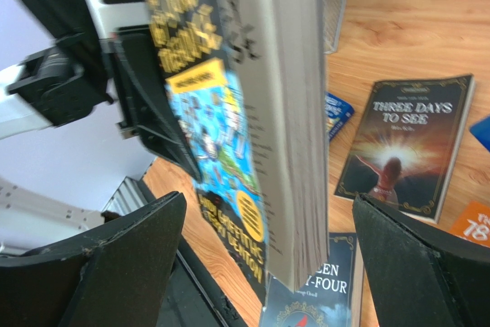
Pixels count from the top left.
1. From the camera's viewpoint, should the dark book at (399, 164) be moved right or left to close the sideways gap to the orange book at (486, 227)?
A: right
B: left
A: right
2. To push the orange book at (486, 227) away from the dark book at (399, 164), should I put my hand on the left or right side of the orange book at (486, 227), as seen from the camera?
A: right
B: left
B: left
